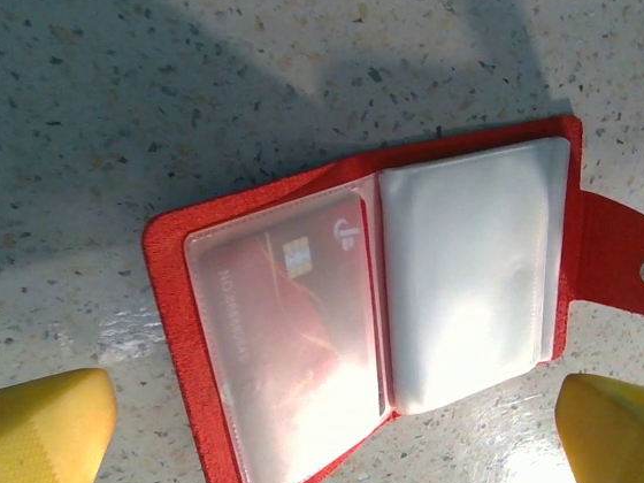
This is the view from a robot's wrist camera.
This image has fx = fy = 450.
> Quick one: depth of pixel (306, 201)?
~0.124 m.
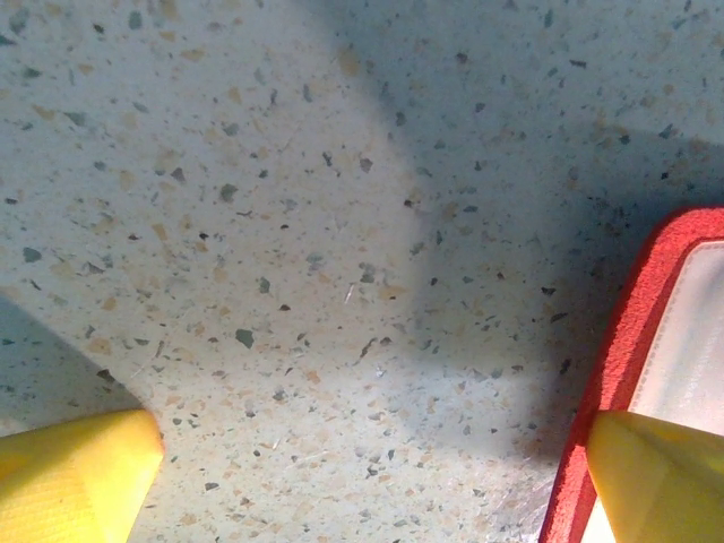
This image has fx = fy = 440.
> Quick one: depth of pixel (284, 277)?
~0.083 m.
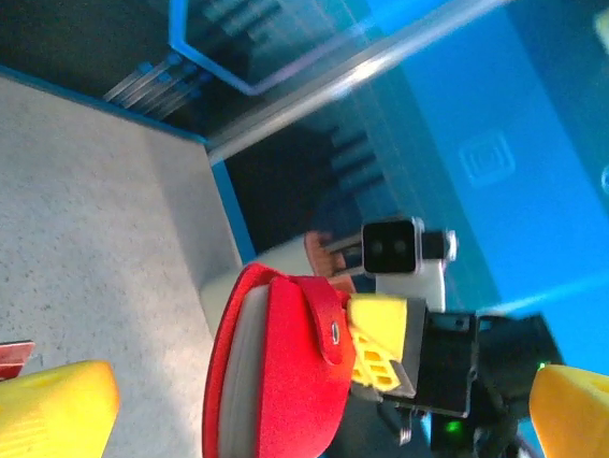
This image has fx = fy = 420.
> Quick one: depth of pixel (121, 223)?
~0.578 m.
